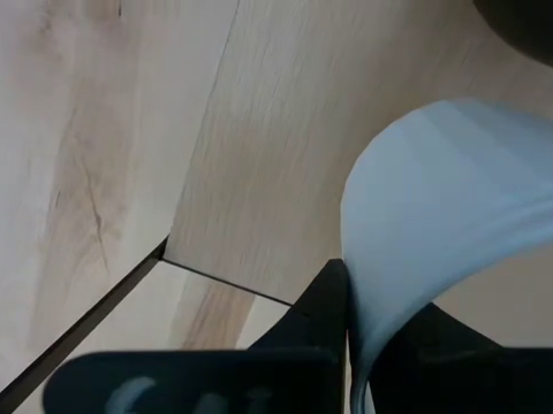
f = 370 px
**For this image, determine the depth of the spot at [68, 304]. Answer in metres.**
0.266

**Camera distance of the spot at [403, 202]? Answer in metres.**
0.092

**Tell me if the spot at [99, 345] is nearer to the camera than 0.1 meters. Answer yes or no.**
no

